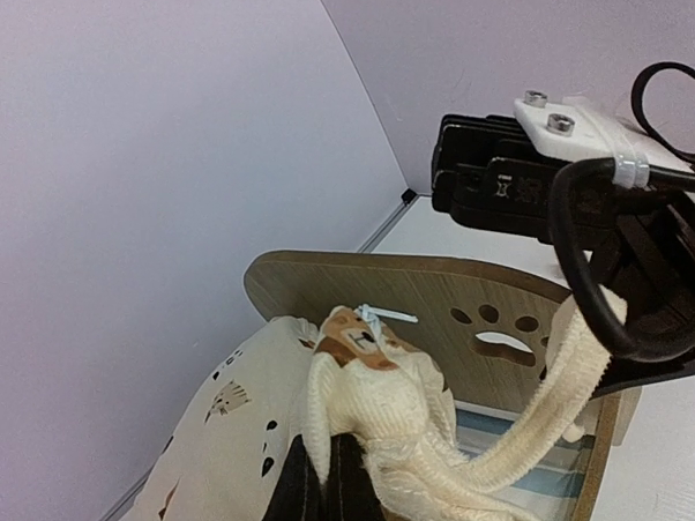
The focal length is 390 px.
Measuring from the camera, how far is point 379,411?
3.27 inches

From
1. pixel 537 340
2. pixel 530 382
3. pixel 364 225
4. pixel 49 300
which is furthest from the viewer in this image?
pixel 364 225

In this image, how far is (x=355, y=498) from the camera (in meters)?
0.07

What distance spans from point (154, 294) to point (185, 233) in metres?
0.10

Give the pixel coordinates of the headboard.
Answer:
(434, 310)

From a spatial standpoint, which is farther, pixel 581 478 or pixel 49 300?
pixel 49 300

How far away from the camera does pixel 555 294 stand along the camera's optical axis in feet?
0.64

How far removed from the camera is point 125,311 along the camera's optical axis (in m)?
0.49

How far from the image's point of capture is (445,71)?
57.8 cm

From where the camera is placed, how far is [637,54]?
35.4cm

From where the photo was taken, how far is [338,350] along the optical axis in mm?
95

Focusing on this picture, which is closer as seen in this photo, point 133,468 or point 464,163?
point 464,163

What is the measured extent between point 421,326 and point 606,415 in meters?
0.16

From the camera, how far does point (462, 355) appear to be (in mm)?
290

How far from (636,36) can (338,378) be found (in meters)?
0.53

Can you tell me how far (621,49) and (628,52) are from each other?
0.01 metres

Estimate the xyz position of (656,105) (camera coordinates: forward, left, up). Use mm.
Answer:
(379, -410, 199)

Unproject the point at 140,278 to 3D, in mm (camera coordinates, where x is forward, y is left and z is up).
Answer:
(500, 291, -27)
